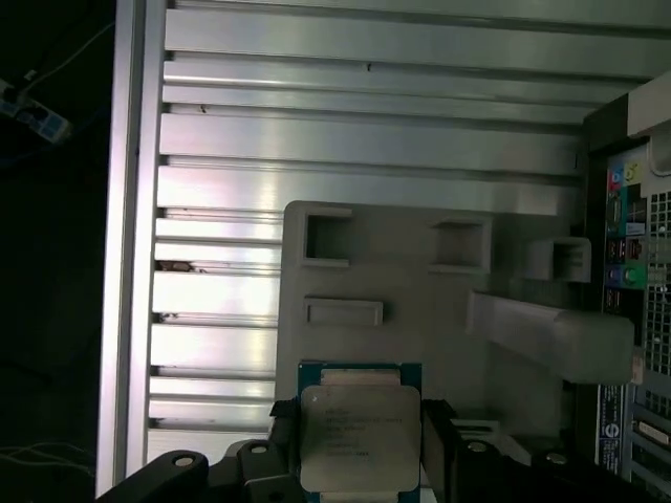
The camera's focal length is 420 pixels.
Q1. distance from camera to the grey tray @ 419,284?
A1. 0.309 meters

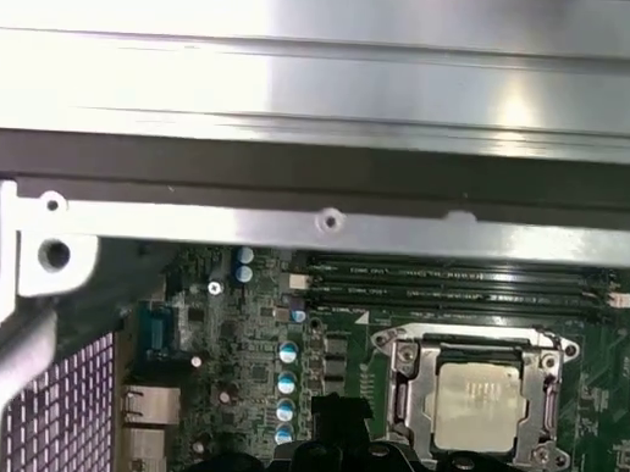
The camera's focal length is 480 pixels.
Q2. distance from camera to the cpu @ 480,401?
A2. 0.234 meters

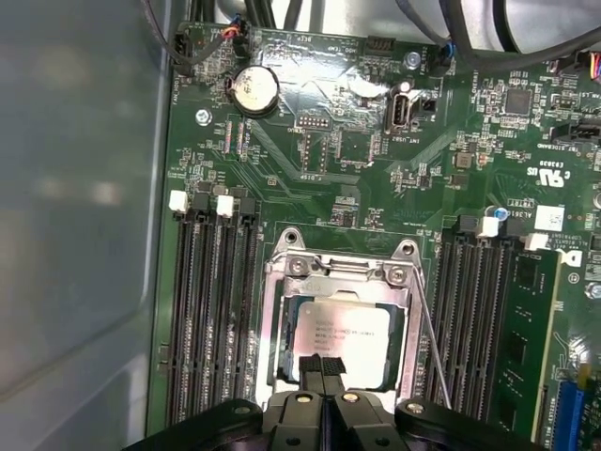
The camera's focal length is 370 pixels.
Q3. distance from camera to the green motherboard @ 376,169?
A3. 0.177 meters

